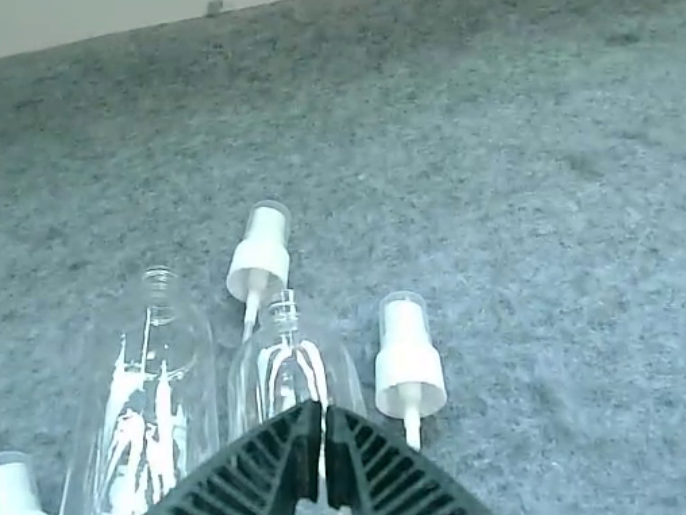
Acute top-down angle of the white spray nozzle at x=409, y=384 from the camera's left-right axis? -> 87 deg
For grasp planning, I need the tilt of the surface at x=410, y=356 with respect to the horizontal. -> 10 deg
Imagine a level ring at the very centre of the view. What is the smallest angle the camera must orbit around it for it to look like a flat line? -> 47 deg
